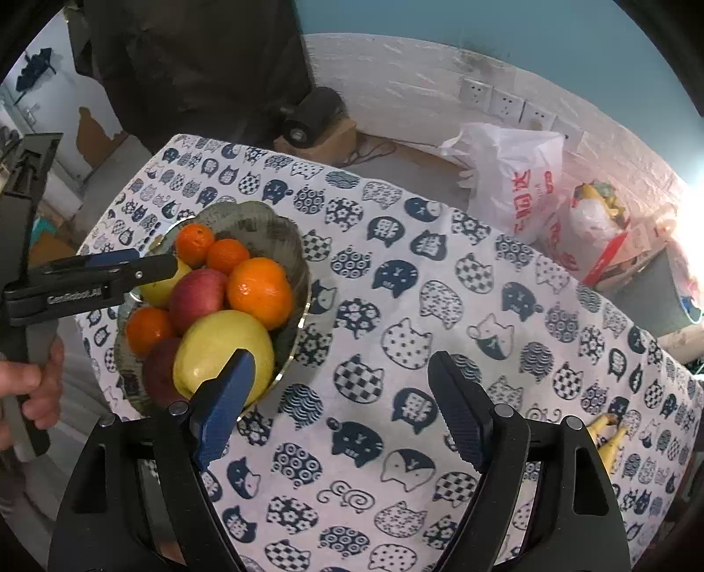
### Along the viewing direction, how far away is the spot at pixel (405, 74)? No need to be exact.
57 cm

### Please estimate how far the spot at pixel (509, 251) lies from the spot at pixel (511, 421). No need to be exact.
21 cm

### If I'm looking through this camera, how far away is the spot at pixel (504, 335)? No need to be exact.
21 cm

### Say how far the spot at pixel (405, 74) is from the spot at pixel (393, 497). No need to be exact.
86 cm

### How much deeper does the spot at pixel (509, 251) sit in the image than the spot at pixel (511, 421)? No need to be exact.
16 cm

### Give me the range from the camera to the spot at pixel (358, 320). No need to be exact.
22 cm

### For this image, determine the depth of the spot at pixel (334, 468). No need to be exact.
17 cm

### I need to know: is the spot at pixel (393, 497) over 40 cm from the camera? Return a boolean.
false

